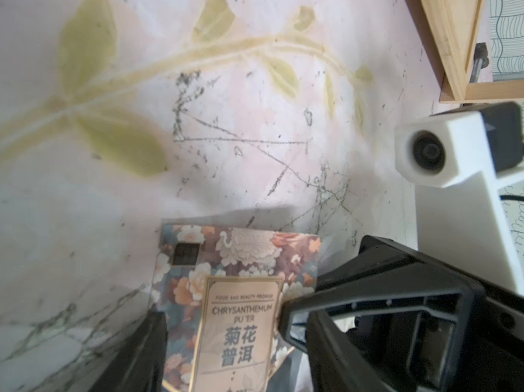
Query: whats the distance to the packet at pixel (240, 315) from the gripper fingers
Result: 19 mm, roughly.
